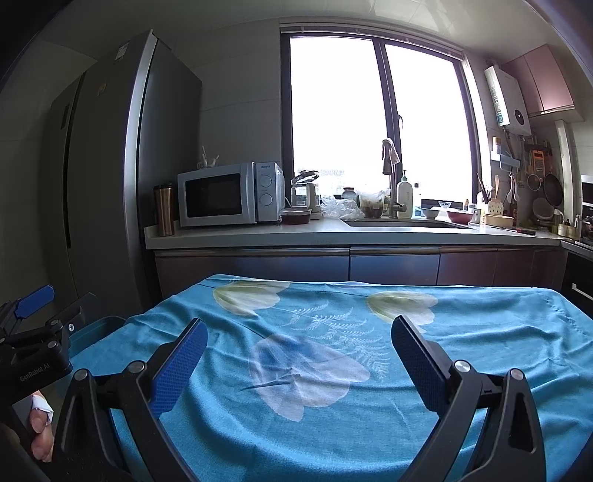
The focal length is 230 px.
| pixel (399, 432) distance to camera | 0.14 m |
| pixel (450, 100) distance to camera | 1.09 m |
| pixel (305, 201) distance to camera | 1.14 m |
